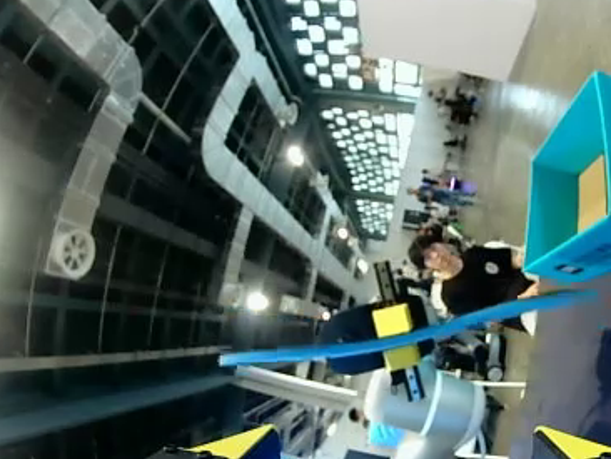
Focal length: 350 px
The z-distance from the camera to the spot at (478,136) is 263.7in.
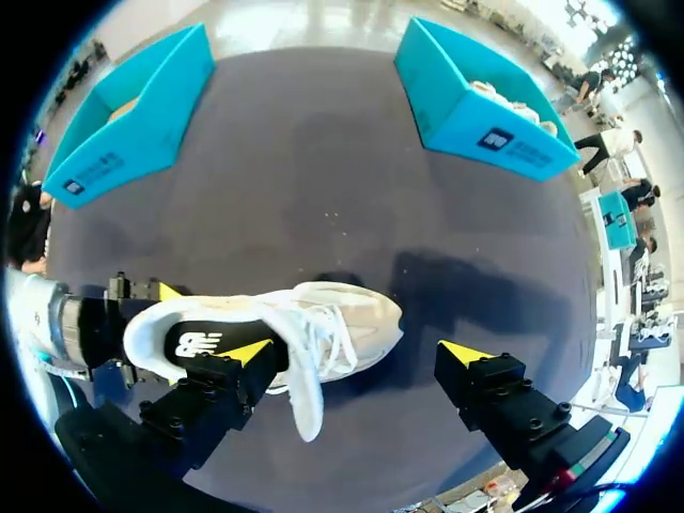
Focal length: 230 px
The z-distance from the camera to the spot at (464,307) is 11.6in.
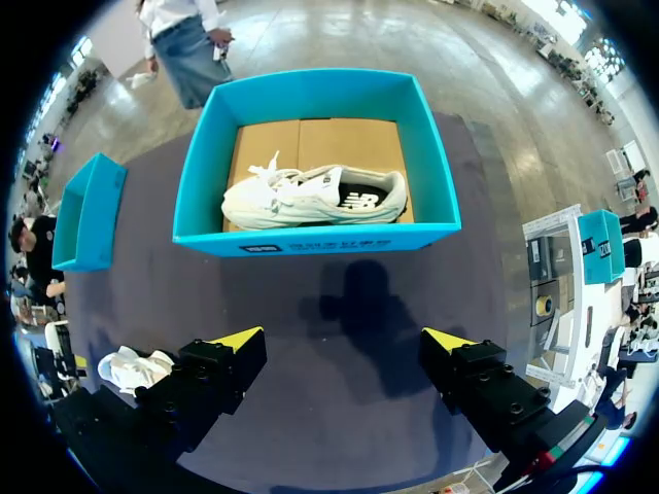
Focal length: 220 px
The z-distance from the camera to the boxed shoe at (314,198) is 10.1in.
